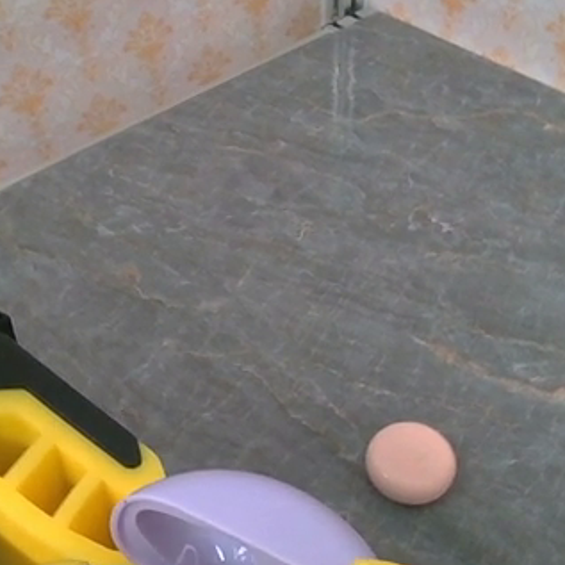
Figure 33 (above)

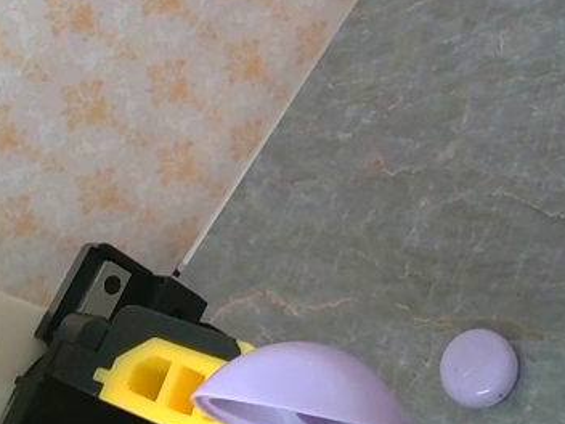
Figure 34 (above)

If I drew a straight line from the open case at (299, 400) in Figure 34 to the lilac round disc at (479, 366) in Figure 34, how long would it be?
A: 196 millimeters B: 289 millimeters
B: 289 millimeters
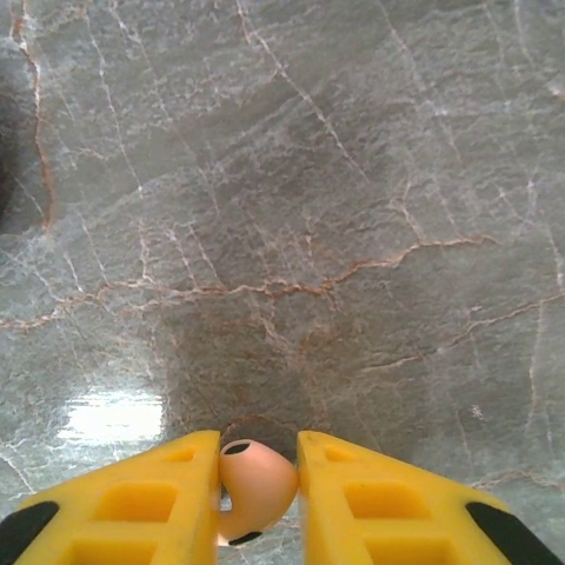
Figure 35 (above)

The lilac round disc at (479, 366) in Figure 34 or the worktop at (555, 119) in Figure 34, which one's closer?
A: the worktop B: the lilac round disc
B: the lilac round disc
